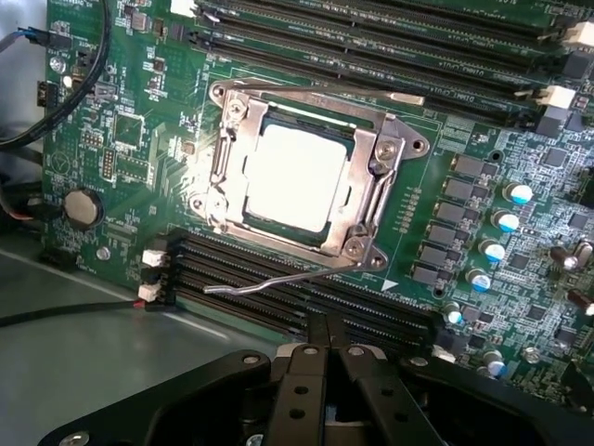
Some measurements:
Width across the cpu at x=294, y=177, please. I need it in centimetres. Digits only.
4.1
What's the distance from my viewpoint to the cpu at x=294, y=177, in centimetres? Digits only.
16.5
